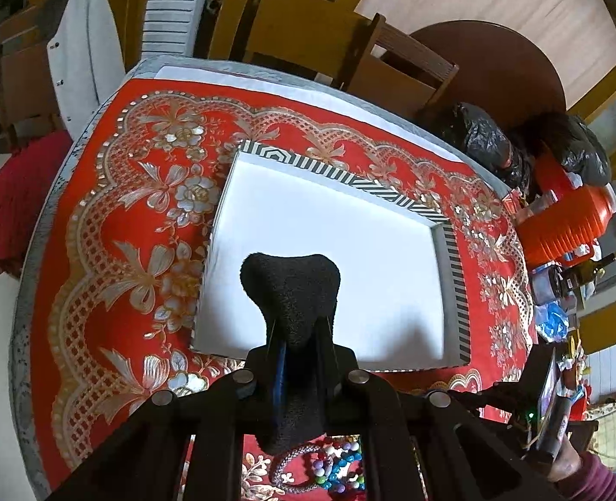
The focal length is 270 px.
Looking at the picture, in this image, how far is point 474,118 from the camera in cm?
70.8

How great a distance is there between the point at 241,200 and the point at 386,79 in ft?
2.606

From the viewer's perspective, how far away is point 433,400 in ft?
0.218

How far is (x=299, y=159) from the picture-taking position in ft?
0.996

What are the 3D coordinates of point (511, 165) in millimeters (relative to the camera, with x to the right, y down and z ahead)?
(861, -364, 831)

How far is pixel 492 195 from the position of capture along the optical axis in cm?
52.7

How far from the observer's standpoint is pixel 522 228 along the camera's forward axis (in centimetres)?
49.5

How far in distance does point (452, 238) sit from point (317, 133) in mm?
268

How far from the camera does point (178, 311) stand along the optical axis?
0.699ft

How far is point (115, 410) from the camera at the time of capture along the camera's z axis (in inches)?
5.88

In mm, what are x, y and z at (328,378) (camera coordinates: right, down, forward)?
(7, 42, 80)

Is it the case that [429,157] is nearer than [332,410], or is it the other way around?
[332,410]

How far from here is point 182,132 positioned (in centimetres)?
29.3

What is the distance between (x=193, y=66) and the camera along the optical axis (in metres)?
0.360

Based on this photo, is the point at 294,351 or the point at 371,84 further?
the point at 371,84

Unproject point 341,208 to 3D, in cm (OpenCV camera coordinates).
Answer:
(4.3, -5.4, 33.6)

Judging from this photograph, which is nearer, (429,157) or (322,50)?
(429,157)

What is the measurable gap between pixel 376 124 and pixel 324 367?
20.19 inches

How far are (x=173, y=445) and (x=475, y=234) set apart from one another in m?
0.584

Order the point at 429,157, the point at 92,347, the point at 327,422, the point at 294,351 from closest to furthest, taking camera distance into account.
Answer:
the point at 327,422 → the point at 294,351 → the point at 92,347 → the point at 429,157

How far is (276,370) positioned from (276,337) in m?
0.023

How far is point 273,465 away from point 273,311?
0.611ft

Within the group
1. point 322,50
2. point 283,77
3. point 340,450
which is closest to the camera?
point 340,450
